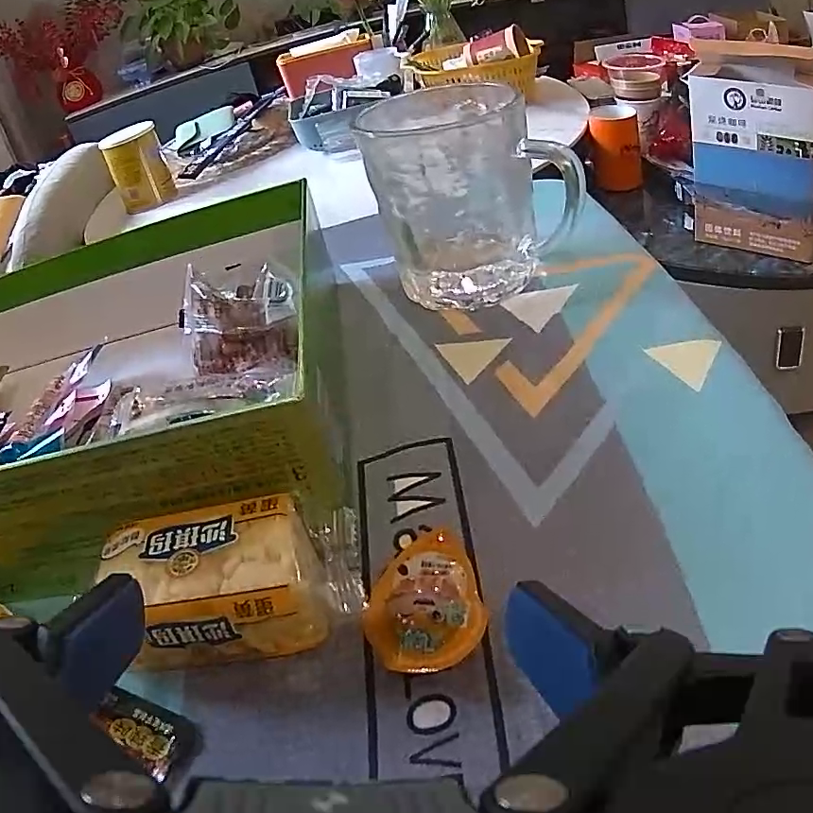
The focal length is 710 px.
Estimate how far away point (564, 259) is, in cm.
36.1
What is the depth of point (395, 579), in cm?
21.2
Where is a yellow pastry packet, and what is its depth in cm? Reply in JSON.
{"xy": [224, 596], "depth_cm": 19.8}
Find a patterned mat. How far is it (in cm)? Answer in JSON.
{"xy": [508, 397], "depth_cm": 28.6}
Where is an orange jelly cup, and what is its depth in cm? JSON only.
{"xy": [424, 610], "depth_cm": 19.8}
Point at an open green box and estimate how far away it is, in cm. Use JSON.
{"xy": [35, 510], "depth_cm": 23.5}
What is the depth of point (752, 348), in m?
0.66
